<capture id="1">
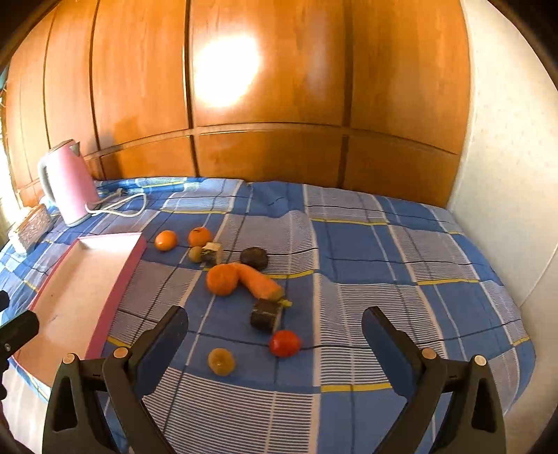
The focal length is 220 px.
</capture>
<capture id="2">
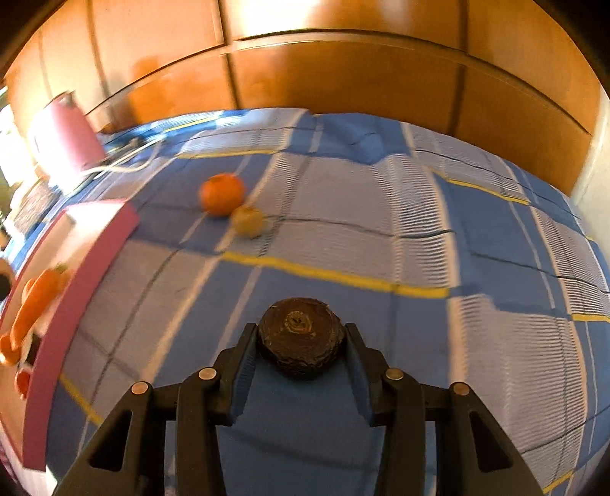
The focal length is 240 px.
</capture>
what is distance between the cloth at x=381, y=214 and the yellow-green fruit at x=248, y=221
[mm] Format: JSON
{"result_mm": 108}
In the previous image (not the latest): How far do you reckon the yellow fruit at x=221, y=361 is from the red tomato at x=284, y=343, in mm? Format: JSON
{"result_mm": 65}
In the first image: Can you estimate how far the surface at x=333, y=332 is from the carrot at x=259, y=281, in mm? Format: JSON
{"result_mm": 107}
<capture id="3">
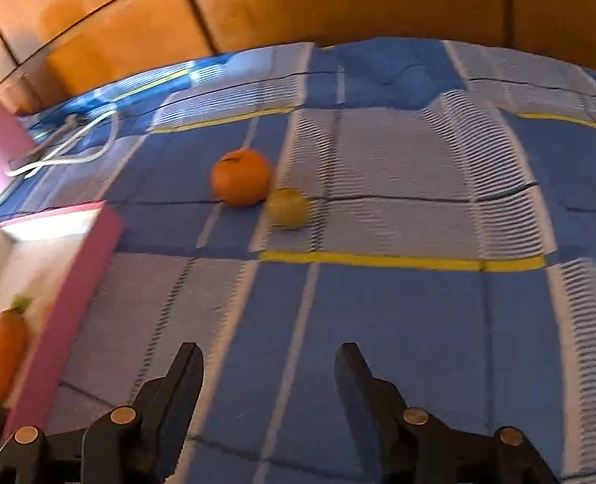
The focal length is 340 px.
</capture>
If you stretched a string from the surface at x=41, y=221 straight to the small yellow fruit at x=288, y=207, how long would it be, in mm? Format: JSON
{"result_mm": 236}
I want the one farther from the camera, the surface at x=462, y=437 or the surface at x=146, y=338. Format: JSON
{"result": "surface at x=146, y=338"}
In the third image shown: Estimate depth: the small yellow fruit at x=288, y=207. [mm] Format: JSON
{"result_mm": 195}
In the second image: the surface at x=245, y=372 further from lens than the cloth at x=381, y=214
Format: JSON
{"result": false}
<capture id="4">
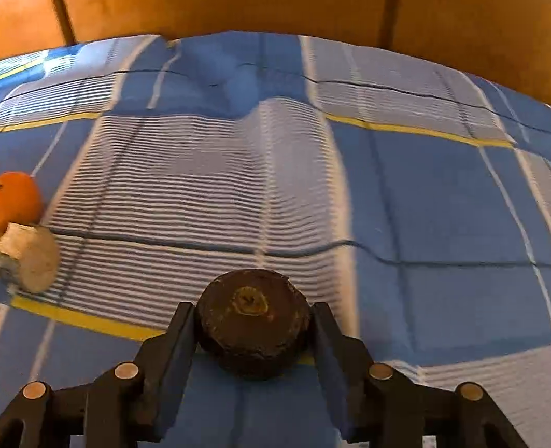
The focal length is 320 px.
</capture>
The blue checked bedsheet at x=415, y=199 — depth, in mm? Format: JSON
{"result_mm": 171}
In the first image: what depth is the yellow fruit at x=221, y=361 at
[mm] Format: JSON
{"result_mm": 180}
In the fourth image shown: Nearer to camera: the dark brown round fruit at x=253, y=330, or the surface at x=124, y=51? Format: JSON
{"result": "dark brown round fruit at x=253, y=330"}
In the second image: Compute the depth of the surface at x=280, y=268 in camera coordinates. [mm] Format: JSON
{"result_mm": 161}
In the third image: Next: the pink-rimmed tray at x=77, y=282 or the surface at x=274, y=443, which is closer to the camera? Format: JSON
{"result": "surface at x=274, y=443"}
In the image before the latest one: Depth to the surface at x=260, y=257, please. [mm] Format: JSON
{"result_mm": 198}
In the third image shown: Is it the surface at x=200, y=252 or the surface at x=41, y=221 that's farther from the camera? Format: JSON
{"result": "surface at x=41, y=221"}
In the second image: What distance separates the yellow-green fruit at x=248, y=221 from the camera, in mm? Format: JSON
{"result_mm": 168}
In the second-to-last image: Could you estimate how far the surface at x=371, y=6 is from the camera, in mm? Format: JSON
{"result_mm": 328}
